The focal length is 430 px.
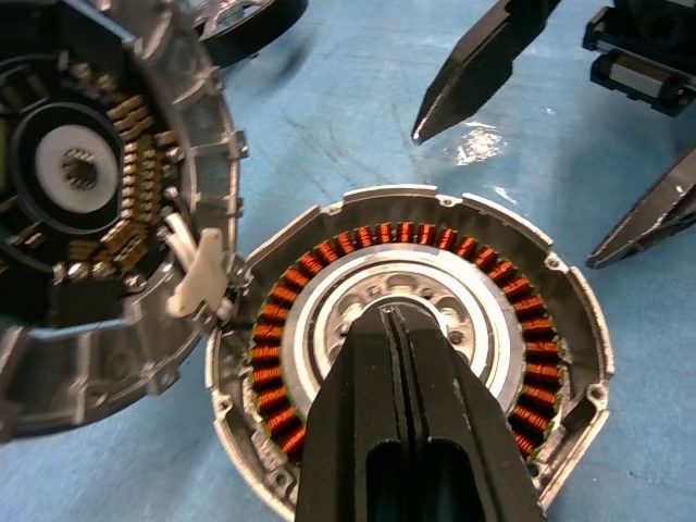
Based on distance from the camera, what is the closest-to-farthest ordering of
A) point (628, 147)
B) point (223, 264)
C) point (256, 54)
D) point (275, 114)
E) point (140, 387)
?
point (140, 387) < point (223, 264) < point (628, 147) < point (275, 114) < point (256, 54)

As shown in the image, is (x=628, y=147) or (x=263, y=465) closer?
(x=263, y=465)

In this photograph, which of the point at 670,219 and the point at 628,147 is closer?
the point at 670,219

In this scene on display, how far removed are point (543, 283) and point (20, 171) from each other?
0.117 meters

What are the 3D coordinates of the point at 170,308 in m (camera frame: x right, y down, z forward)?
(-0.040, 0.009, 0.095)

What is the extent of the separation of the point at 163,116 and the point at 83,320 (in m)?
0.048

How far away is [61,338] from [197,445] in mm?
64

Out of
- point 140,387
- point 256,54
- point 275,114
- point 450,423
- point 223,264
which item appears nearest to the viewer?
point 450,423

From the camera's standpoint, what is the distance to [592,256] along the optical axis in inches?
5.07

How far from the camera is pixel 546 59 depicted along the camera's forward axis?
0.214m

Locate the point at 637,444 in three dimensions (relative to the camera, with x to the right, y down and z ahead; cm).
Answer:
(7.7, 4.7, 11.3)

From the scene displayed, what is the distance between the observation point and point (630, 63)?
0.154 metres

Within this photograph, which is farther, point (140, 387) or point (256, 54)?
point (256, 54)

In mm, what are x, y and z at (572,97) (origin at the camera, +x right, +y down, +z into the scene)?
(103, -79, 196)

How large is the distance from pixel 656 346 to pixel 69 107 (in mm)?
162

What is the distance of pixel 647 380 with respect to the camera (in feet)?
0.405

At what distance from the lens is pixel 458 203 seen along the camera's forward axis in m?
0.124

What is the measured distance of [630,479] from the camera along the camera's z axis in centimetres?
10.7

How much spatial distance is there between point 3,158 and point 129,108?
2.8 centimetres

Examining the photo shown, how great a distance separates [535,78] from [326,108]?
0.102m

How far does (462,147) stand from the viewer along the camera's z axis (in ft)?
0.602

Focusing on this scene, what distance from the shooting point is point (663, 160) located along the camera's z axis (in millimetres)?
170

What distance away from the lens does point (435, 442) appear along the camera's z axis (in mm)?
60
